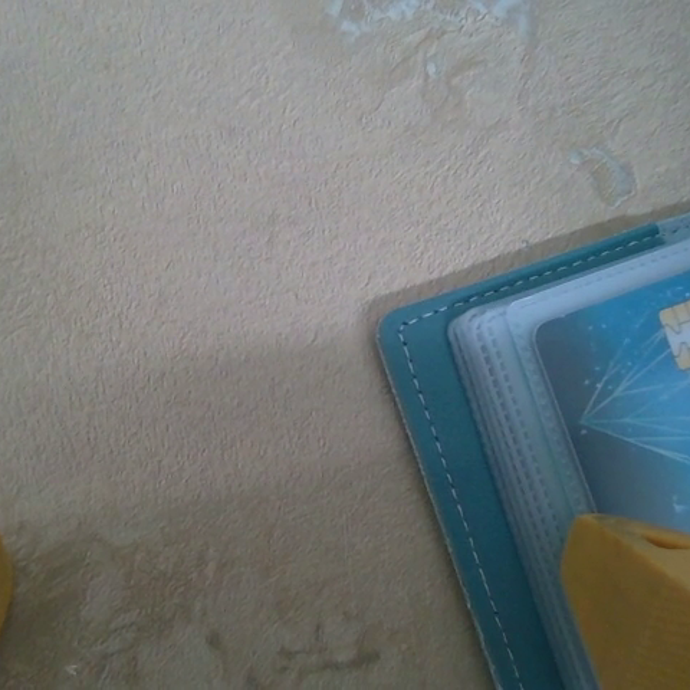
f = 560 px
Camera view: the blue credit card left or right of the gripper?
right
wrist cam: the blue credit card above or below the jaws' center line, how far
[mm] Use signs: + is up.
26
Tell me how much farther the gripper must advance to line up with the blue credit card. [mm]
15
